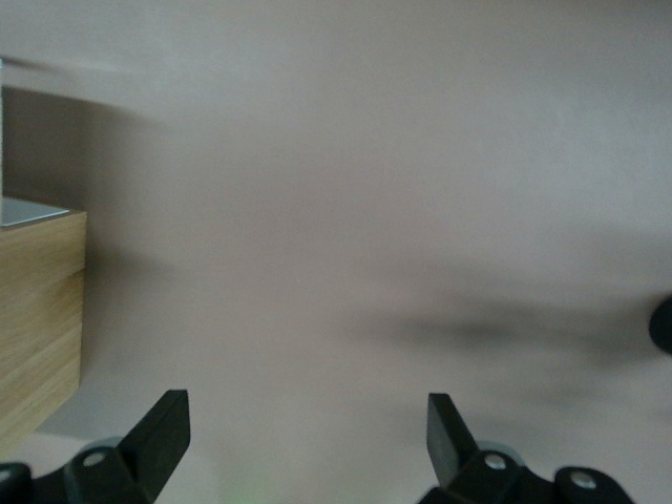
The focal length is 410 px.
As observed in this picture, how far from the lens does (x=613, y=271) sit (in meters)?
0.53

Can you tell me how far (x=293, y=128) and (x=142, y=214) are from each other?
0.22m

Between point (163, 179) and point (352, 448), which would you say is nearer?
point (163, 179)

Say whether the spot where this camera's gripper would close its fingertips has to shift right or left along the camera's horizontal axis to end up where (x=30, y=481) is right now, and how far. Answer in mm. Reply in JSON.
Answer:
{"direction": "left", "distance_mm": 69}

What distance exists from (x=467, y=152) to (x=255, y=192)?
0.26 metres

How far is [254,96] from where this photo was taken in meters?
0.47

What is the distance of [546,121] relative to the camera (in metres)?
0.48

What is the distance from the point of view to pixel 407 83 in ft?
1.54

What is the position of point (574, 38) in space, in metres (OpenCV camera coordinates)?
(0.269, -0.245, 0.458)

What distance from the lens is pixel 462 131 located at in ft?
1.58

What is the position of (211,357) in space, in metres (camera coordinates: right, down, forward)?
(-0.175, 0.143, 0.557)

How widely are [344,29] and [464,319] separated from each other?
387mm

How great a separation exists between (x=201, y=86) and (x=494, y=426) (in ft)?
1.97

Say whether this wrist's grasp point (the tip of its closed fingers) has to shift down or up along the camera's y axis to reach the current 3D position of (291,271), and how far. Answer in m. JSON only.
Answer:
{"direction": "up", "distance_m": 0.037}

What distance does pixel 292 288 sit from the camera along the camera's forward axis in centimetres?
53.2

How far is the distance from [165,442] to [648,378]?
2.191 feet

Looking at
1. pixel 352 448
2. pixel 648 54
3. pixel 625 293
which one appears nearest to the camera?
pixel 648 54

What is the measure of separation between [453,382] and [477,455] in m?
0.49

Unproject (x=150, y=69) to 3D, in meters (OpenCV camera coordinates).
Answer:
(-0.217, -0.212, 0.465)

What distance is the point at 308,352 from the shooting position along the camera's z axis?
0.56 meters

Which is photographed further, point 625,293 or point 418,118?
point 625,293

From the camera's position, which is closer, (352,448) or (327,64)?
(327,64)

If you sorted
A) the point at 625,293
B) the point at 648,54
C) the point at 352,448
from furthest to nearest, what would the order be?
the point at 352,448 → the point at 625,293 → the point at 648,54

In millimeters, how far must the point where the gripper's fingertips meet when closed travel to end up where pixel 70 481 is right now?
85

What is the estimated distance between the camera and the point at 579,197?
0.50 metres

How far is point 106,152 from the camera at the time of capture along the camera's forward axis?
0.49 m

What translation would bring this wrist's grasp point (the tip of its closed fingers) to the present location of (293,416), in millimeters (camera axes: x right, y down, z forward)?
(-54, 173, 417)
